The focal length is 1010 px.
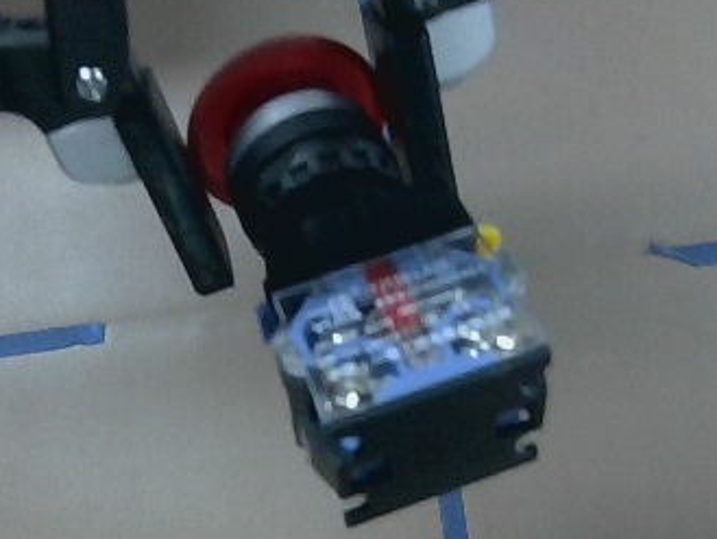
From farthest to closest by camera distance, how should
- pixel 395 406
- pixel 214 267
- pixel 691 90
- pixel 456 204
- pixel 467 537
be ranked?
pixel 691 90 → pixel 467 537 → pixel 214 267 → pixel 456 204 → pixel 395 406

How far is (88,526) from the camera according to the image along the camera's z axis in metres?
0.42

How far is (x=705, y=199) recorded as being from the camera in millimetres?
445

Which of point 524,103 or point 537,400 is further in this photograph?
point 524,103

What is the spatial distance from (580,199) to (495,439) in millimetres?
313

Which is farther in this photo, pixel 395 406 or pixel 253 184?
pixel 253 184

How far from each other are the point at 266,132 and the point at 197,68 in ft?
1.02

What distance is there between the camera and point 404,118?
17.6 centimetres

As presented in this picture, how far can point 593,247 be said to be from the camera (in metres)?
0.44

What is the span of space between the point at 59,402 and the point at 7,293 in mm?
55

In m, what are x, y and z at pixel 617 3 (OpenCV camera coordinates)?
(0.117, -0.120, 0.470)

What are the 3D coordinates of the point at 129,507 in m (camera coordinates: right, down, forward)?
(-0.096, 0.100, 0.418)

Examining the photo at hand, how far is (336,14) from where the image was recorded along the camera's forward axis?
472 mm

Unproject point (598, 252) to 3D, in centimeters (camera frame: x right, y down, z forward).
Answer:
(10.2, -0.7, 44.0)

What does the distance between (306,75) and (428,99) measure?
22 mm

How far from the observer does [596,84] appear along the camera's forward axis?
46.0 cm

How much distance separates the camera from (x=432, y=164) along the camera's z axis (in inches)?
7.10

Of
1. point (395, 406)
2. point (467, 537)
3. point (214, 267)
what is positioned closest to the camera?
point (395, 406)

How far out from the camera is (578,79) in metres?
0.46

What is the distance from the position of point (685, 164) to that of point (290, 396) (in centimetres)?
34.7

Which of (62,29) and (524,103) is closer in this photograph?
(62,29)

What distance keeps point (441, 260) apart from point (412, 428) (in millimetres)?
25

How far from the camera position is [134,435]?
425 millimetres
